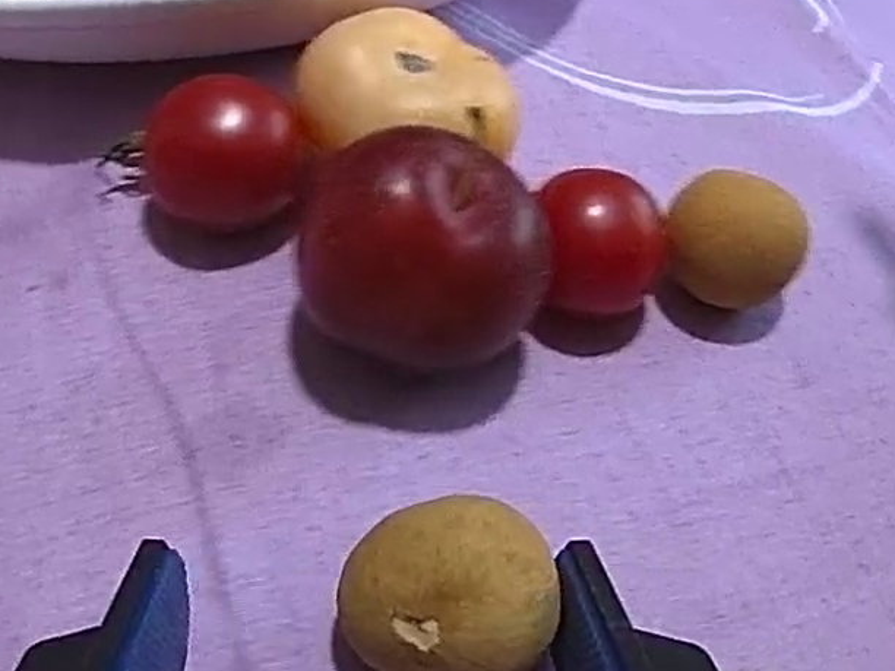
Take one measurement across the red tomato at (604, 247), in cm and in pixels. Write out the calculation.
Real size ≈ 2.6 cm
Edge pixels: (599, 169), (609, 316)
Size in the image = √((609 - 599)² + (316 - 169)²) = 147 px
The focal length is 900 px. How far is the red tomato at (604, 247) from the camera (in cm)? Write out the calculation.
Depth = focal length · real size / size in the image = 900 · 2.6 / 147 = 15.9 cm
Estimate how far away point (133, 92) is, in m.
0.203
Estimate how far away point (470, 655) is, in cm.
10.4
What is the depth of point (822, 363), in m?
0.160
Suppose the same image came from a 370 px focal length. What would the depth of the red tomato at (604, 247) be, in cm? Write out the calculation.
Depth = focal length · real size / size in the image = 370 · 2.6 / 147 = 6.5 cm
